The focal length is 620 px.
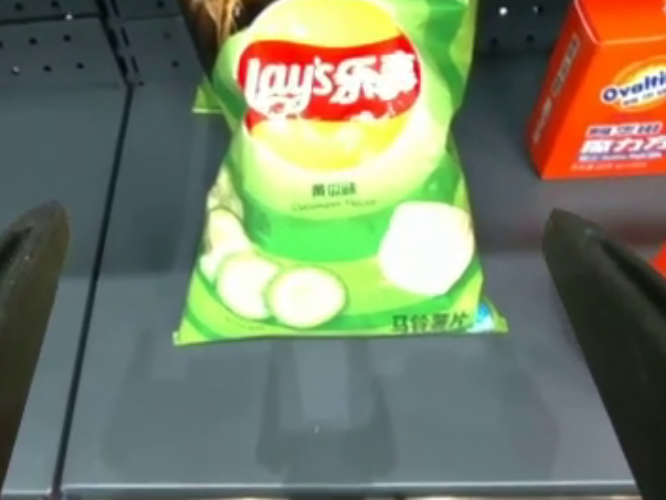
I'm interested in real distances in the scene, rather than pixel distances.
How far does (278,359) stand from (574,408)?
14.7 centimetres

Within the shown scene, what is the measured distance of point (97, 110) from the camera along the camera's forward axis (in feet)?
1.398

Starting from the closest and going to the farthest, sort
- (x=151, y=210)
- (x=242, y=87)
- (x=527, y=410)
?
(x=242, y=87)
(x=527, y=410)
(x=151, y=210)

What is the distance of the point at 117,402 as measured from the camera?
31.6 centimetres

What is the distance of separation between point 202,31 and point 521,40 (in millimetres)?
257

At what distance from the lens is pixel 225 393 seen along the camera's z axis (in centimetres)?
31.9

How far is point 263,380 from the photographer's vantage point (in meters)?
0.322

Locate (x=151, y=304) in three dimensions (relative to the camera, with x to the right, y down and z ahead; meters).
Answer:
(-0.104, 0.031, 0.345)

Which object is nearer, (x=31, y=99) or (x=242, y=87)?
(x=242, y=87)

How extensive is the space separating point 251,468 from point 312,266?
0.104 m

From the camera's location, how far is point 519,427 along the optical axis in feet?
1.014

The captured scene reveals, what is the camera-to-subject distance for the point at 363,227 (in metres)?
0.276

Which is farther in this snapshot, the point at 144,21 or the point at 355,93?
the point at 144,21

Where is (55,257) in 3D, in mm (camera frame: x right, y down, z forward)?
(-50, 1, 107)

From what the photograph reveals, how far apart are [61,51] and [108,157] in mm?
85

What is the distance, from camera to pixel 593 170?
38.2 centimetres

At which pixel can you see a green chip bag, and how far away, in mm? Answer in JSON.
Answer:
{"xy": [336, 168], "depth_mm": 262}

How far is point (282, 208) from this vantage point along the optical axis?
26.9cm
